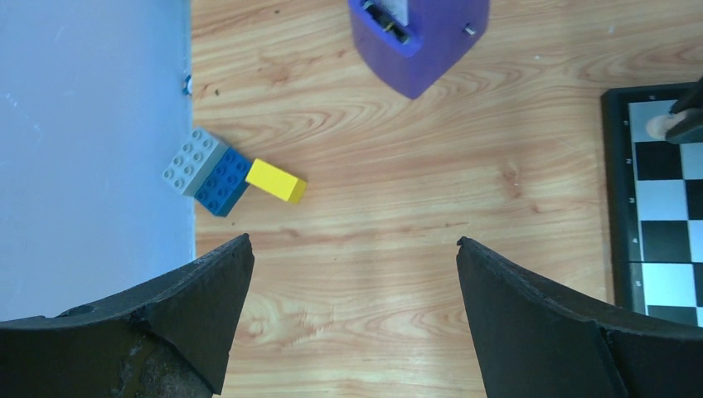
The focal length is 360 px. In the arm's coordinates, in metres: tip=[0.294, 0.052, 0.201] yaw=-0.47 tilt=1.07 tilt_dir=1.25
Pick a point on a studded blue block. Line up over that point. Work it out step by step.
Studded blue block: at (223, 188)
Where the gripper would land: (405, 253)
Gap right in the picture ≈ -0.177 m
Gap up in the picture ≈ 0.061 m
Picture right, in the arm's axes = (cos(yaw), sin(yaw)) = (cos(-0.47), sin(-0.47)) = (0.892, -0.453)
Picture up, in the arm's axes = (-sin(yaw), cos(yaw)) = (0.453, 0.892)
Move = gap right × picture right + gap up × picture up = -0.177 × (0.892, -0.453) + 0.061 × (0.453, 0.892) = (-0.130, 0.135) m
Goal = tip + move = (0.294, 0.052) + (-0.130, 0.135) = (0.164, 0.187) m
Distance to move = √((-0.130)² + 0.135²) = 0.187 m
Already lined up (within 0.02 m)? 0.187 ≥ 0.02, so no
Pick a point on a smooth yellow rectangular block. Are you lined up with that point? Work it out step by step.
Smooth yellow rectangular block: at (267, 177)
Where the gripper would land: (405, 253)
Gap right in the picture ≈ -0.127 m
Gap up in the picture ≈ 0.070 m
Picture right, in the arm's axes = (cos(yaw), sin(yaw)) = (cos(-0.47), sin(-0.47)) = (0.892, -0.453)
Picture up, in the arm's axes = (-sin(yaw), cos(yaw)) = (0.453, 0.892)
Move = gap right × picture right + gap up × picture up = -0.127 × (0.892, -0.453) + 0.070 × (0.453, 0.892) = (-0.082, 0.120) m
Goal = tip + move = (0.294, 0.052) + (-0.082, 0.120) = (0.212, 0.172) m
Distance to move = √((-0.082)² + 0.120²) = 0.145 m
Lined up (within 0.02 m)? 0.145 ≥ 0.02, so no
